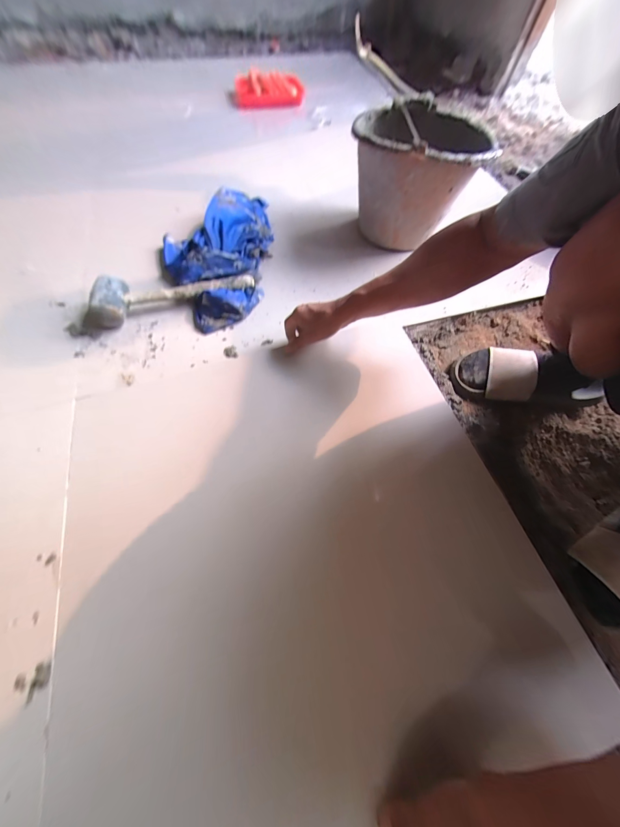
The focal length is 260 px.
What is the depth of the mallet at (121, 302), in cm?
52.6
